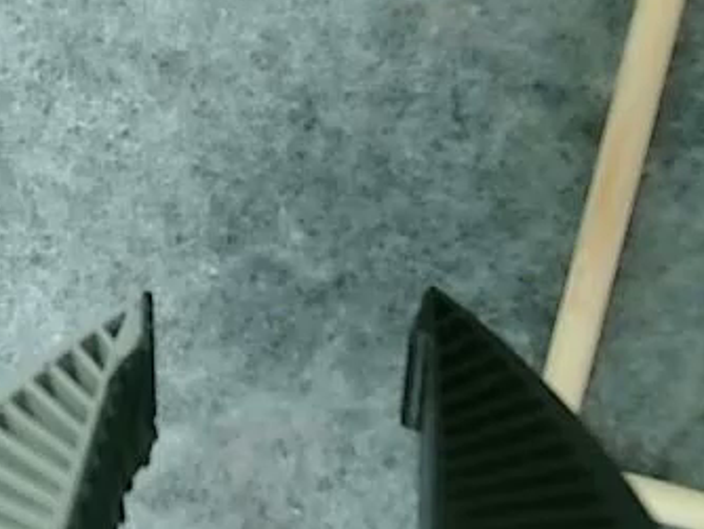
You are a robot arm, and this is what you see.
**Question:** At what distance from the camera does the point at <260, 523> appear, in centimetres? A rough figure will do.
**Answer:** roughly 13 cm

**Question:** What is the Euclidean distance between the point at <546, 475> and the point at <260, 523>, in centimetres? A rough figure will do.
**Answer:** roughly 5 cm

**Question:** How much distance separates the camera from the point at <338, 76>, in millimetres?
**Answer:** roughly 118 mm

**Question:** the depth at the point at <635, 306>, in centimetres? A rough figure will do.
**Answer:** roughly 13 cm

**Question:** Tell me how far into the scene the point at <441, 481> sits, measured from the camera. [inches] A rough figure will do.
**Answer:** roughly 4 in

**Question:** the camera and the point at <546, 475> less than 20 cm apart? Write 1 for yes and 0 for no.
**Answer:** 1

